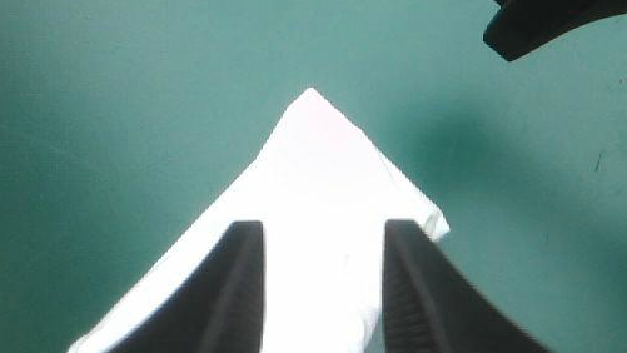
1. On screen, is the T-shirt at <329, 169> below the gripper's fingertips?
No.
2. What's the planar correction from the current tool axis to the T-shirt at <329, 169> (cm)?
Right: 0.6 centimeters; down: 13.9 centimeters.
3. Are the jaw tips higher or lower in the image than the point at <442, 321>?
Higher.
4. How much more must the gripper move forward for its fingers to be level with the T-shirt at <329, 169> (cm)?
Around 31.1 centimeters.
